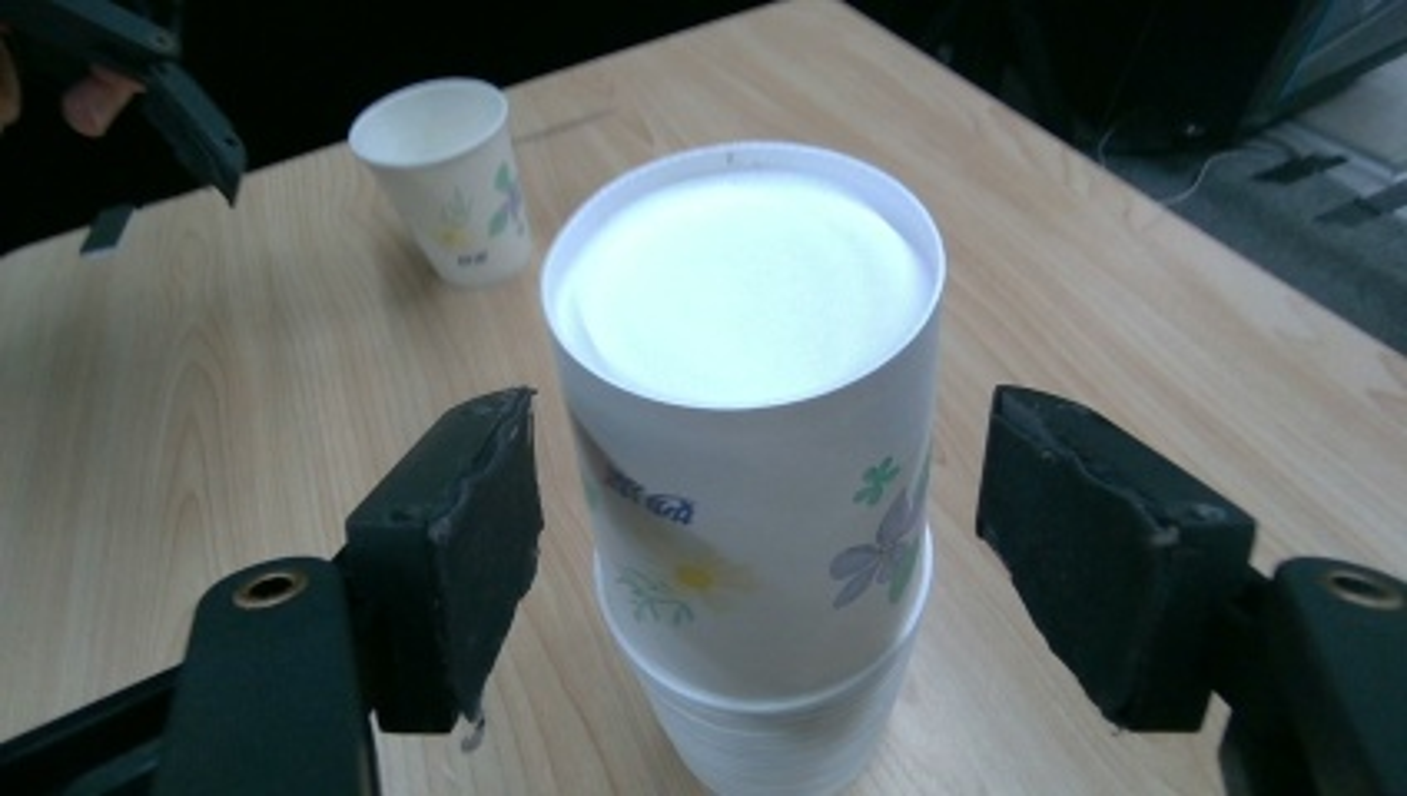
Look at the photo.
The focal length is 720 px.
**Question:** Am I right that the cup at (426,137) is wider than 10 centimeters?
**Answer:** No.

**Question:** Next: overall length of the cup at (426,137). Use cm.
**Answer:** About 9.7 centimeters.

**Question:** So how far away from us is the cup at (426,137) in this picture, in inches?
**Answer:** About 14.2 inches.

